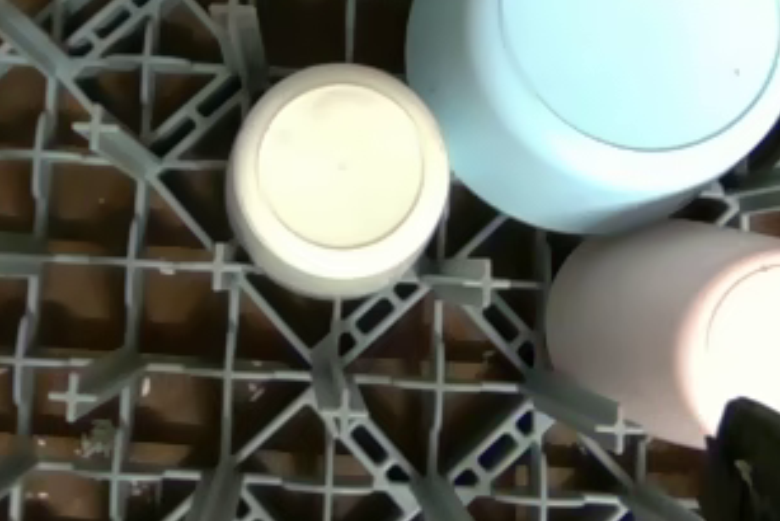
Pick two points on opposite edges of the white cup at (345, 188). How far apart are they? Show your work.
Actual span ≈ 5.9 cm
Edge pixels: (255, 109), (420, 253)
Apparent span = √((420 - 255)² + (253 - 109)²) = 219 px
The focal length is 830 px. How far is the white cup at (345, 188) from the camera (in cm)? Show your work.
Depth = focal length × actual span / apparent span = 830 × 5.9 / 219 = 22.4 cm
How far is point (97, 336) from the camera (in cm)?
31.8
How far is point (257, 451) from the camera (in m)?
0.308
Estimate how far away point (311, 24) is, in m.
0.325
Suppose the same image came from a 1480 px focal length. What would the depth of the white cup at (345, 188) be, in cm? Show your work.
Depth = focal length × actual span / apparent span = 1480 × 5.9 / 219 = 39.9 cm
